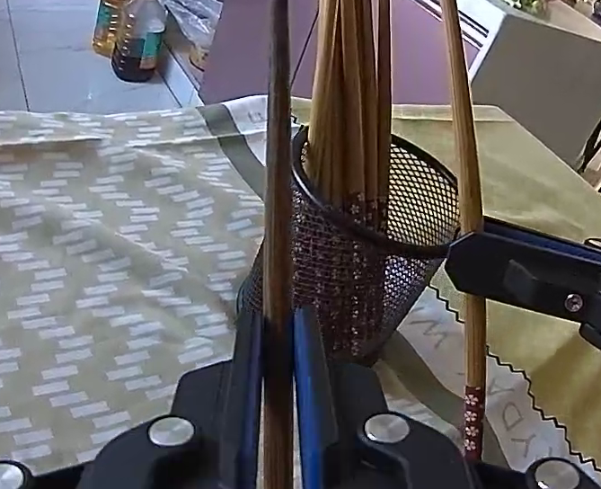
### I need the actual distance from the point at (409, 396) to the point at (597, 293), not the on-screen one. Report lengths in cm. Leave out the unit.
15.9

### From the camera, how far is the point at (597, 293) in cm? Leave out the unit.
13.5

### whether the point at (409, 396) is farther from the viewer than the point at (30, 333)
Yes

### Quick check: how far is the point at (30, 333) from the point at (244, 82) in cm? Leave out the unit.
129.6

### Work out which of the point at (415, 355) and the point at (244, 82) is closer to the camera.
point at (415, 355)

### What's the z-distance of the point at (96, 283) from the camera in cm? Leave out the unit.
26.1

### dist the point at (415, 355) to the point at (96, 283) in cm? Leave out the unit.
17.4

